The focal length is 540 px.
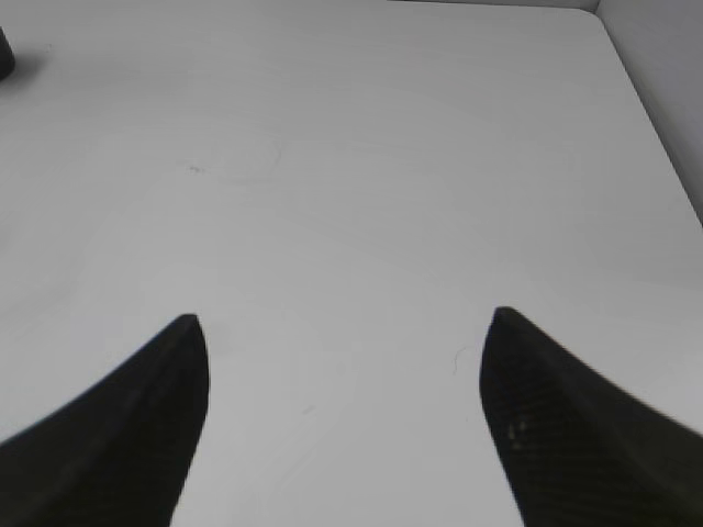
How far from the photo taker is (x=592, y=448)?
7.6 cm

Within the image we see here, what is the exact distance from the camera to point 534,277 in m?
0.385

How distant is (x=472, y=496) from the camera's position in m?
0.294

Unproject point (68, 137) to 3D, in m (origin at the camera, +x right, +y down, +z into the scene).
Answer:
(-0.241, -0.089, 0.459)

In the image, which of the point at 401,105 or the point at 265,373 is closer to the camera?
the point at 265,373

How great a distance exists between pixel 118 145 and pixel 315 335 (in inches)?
9.73

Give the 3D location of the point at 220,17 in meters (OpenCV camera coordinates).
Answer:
(-0.144, -0.245, 0.585)

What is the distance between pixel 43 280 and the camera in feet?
1.215

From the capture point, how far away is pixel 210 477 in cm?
29.6

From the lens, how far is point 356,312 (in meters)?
0.362

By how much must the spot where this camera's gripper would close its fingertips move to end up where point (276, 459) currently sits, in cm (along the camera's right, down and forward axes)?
(-4.2, 9.5, 18.1)

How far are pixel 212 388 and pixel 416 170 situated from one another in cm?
23.7

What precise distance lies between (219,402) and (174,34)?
406 millimetres

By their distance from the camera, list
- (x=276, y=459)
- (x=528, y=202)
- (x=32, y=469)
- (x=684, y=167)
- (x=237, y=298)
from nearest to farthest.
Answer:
(x=32, y=469)
(x=276, y=459)
(x=237, y=298)
(x=528, y=202)
(x=684, y=167)

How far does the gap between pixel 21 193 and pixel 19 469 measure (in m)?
0.419

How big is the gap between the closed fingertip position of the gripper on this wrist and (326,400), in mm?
215

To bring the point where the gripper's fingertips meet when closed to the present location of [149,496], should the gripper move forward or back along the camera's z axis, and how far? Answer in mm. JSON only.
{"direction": "back", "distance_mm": 34}

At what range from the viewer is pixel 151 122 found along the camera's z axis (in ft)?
1.560

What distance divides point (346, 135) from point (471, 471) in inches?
11.43

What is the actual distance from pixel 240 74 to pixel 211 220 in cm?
18.6

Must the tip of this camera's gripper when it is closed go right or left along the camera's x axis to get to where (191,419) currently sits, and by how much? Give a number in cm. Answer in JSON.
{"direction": "left", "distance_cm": 3.1}

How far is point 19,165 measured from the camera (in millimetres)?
437

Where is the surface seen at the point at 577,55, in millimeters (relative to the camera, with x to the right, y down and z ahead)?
(232, -195, 564)

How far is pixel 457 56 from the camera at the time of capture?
0.555m

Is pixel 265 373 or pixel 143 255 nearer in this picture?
pixel 265 373

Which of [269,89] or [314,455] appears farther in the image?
[269,89]

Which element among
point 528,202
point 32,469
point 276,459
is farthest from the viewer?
point 528,202
